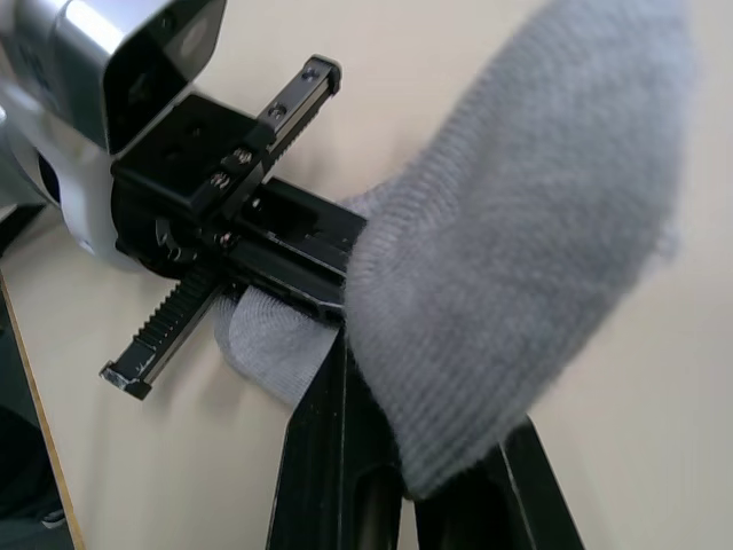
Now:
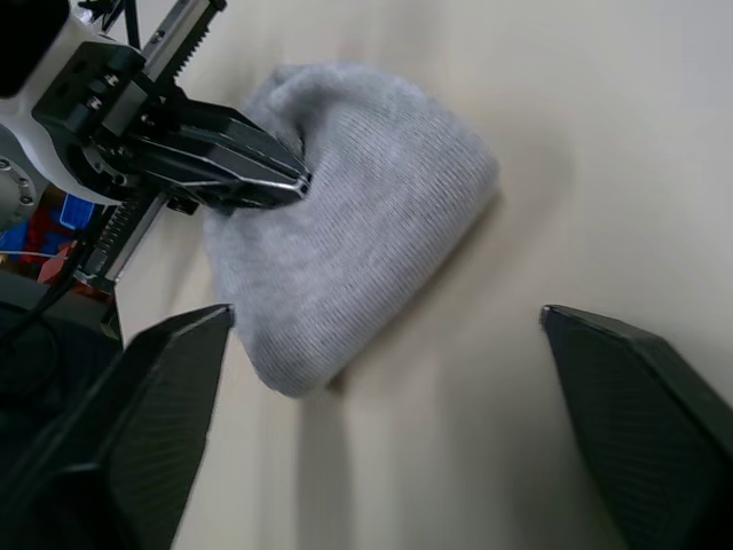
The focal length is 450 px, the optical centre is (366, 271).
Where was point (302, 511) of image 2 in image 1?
out of view
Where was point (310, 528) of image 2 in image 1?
out of view
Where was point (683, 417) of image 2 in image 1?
on the gripper
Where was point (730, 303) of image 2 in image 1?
out of view
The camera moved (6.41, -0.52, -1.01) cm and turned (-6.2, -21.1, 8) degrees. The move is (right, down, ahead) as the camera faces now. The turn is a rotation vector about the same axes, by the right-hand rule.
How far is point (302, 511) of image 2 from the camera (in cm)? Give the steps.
Same point in image 1: out of view, so can't triangulate
Depth by eye ≈ 12.4 cm
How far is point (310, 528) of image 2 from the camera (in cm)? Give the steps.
Same point in image 1: out of view, so can't triangulate
Depth by eye ≈ 12.0 cm
